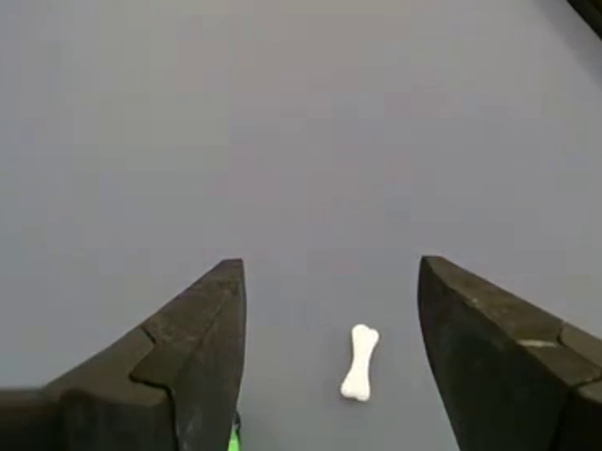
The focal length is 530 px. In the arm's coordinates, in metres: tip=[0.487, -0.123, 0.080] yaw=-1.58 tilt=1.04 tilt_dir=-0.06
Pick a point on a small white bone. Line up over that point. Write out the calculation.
Small white bone: at (361, 362)
Going straight down, the gripper lands at: (289, 412)
Error right in the image ≈ 0.024 m
Error up in the image ≈ 0.016 m
Image right, in the arm's axes = (cos(yaw), sin(yaw)) = (cos(-1.58), sin(-1.58)) = (-0.009, -1.000)
Image up, in the arm's axes = (-sin(yaw), cos(yaw)) = (1.000, -0.009)
Move = error right · image right + error up · image up = 0.024 · (-0.009, -1.000) + 0.016 · (1.000, -0.009) = (0.016, -0.024) m
New position = tip + move = (0.487, -0.123) + (0.016, -0.024) = (0.503, -0.147) m
Length of the move = √(0.016² + (-0.024)²) = 0.029 m
Lined up before the move (within 0.02 m)? 0.029 ≥ 0.02, so no
